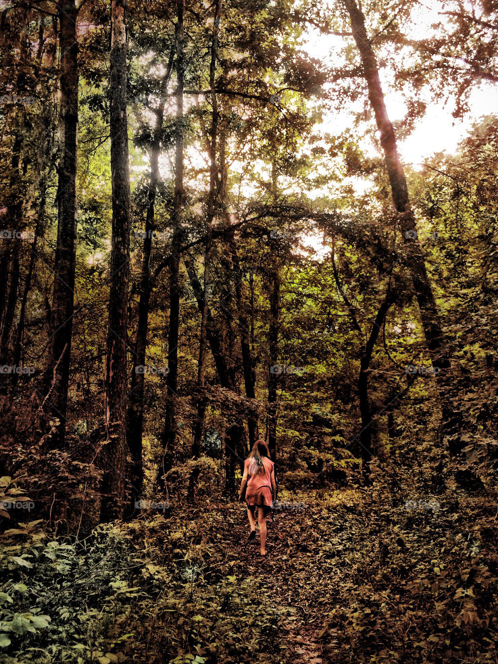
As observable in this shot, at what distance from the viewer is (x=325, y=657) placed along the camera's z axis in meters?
5.75

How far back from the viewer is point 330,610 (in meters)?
7.05

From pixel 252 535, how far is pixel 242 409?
3.48 metres

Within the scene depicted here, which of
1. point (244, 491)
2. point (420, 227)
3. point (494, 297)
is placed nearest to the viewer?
point (494, 297)

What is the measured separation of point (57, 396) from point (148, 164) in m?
10.9

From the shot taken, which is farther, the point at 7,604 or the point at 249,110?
the point at 249,110

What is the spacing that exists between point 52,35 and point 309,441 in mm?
18918

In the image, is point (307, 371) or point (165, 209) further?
point (307, 371)

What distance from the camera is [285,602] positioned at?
7.52 m

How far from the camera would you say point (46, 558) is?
618cm

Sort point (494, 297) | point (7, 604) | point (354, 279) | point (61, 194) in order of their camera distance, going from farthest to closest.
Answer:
point (354, 279), point (61, 194), point (494, 297), point (7, 604)

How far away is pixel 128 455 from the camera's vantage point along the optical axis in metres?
10.6

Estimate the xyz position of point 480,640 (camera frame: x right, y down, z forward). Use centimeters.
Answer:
(264, 351, 523)

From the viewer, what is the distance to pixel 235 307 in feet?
55.9

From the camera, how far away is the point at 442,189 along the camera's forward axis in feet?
47.7

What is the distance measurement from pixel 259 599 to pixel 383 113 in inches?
533

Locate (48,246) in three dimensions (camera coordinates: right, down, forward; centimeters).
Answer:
(-554, -236, 1336)

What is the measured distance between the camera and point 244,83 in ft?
50.6

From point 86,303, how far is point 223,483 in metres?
8.12

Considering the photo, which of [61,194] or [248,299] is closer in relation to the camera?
[61,194]

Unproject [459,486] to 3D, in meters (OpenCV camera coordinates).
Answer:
(4.68, 3.44, 10.23)

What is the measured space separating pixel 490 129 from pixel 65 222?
32.3 ft

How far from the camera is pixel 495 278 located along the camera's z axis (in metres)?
5.96
